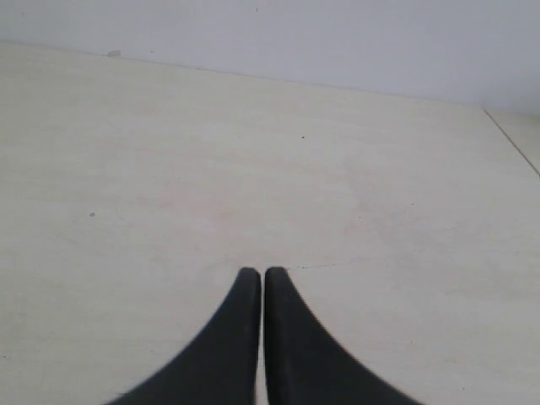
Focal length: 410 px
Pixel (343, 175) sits 18.5 in from the camera.
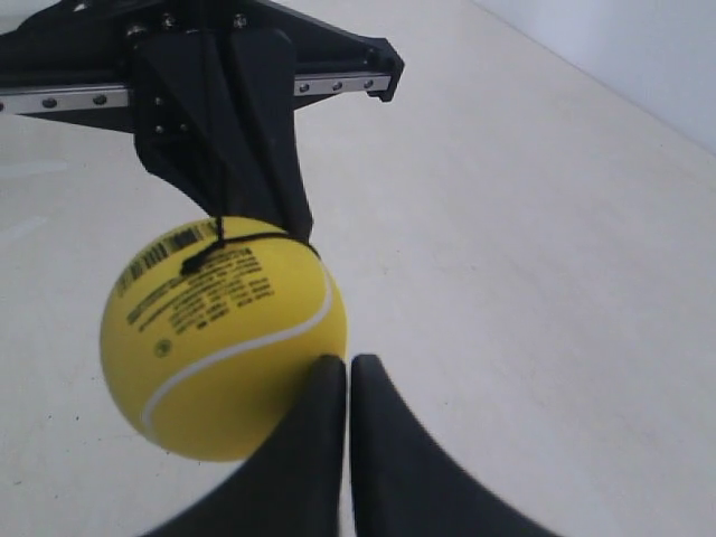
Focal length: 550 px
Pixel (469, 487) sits 2.8 in from the camera.
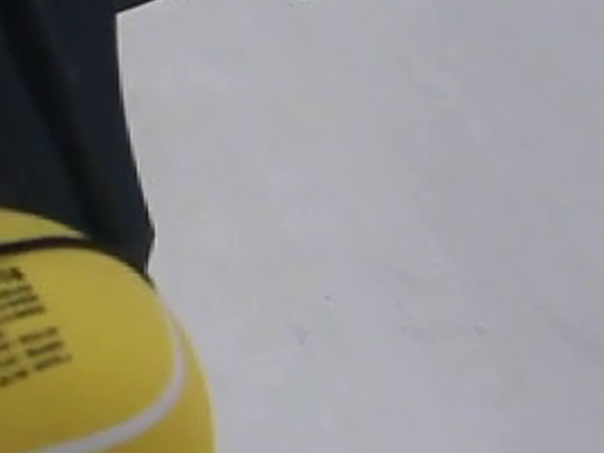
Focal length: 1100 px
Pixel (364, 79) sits 21.7 in from the camera.
